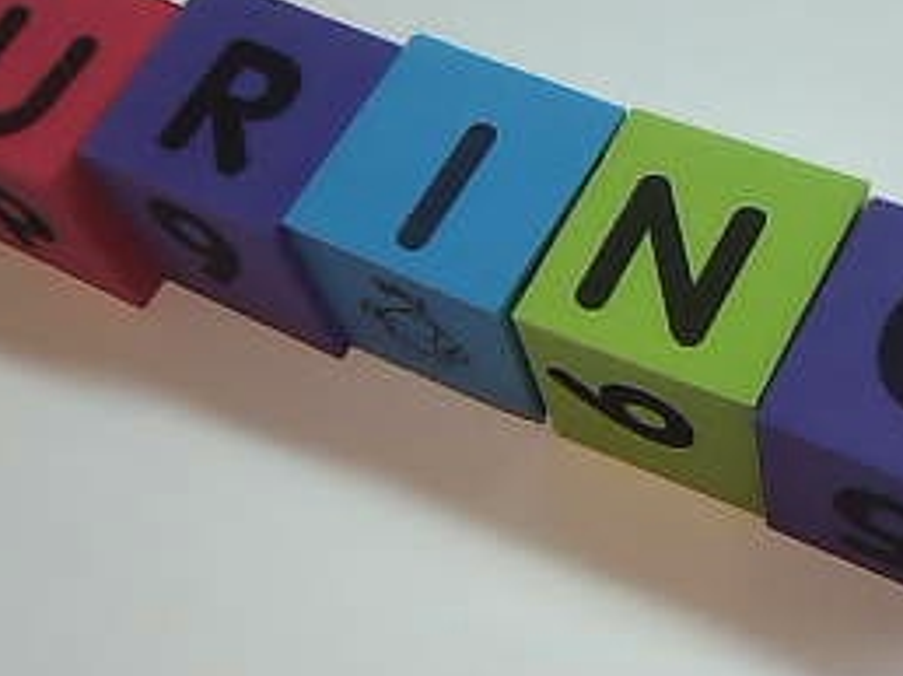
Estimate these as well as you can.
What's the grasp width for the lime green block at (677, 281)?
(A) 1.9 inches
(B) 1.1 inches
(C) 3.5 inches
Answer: (A)
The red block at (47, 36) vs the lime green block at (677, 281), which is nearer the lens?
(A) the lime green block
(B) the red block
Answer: (A)
